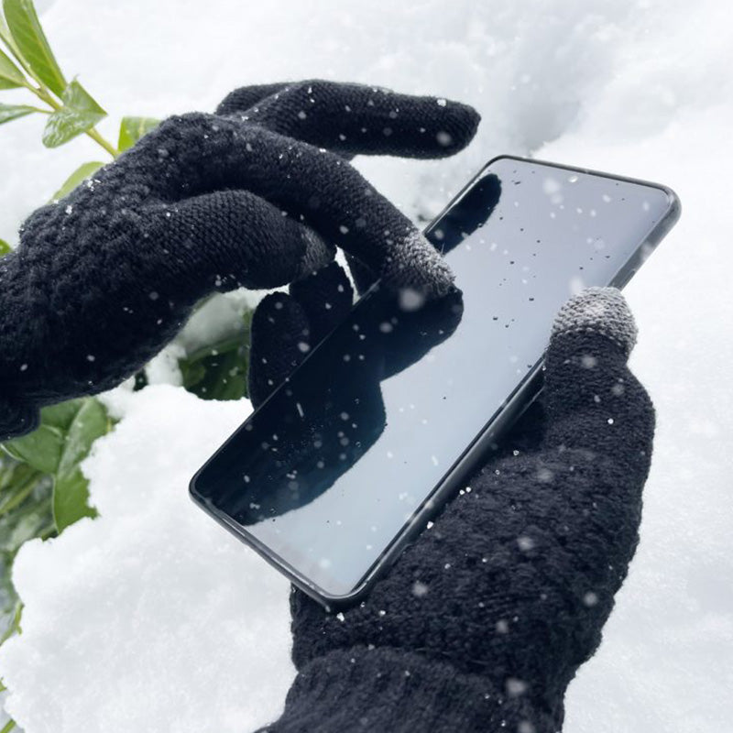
Q: Find the depth of the black smartphone located at [424, 376].
A: 35.9 cm.
Q: dist the green leaf located at [70, 464] to the black smartphone located at [424, 376]?
A: 14.2 cm.
Q: Estimate the distance that separates the spot at [459, 437] and the spot at [420, 297].
A: 4.9 cm.
Q: Range to the green leaf located at [70, 464]?
A: 42.8 cm.
Q: Which object has the greater depth, the spot at [203, 90] or the spot at [420, 297]?
A: The spot at [203, 90].
Q: Depth reading at the spot at [459, 437]?
A: 34.1 cm.
Q: Where along the depth axis is the spot at [376, 380], counting from the camera?
A: 36.3 cm.
Q: In the actual world, the spot at [203, 90] is how far from the spot at [376, 380]?
A: 22.9 cm.
